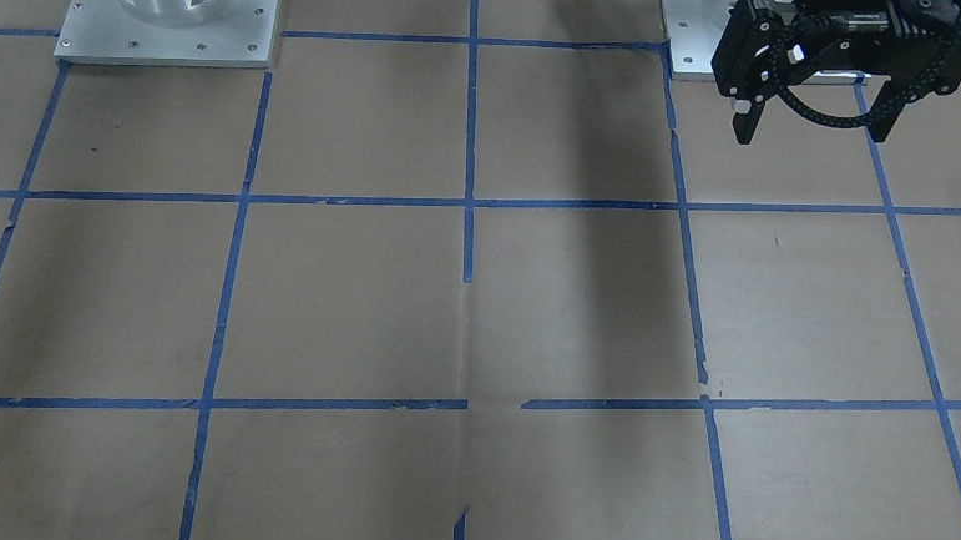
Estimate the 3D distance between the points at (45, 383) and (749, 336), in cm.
70.2
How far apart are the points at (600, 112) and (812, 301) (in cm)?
33.2
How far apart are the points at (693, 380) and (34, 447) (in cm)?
63.5
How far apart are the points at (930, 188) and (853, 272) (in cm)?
15.8
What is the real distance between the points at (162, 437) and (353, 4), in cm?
59.0
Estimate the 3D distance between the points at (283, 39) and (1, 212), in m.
0.374
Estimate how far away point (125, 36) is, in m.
1.051
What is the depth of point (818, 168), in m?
1.020
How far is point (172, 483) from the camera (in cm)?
80.2
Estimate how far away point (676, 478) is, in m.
0.827
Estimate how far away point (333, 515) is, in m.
0.797
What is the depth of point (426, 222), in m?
0.954
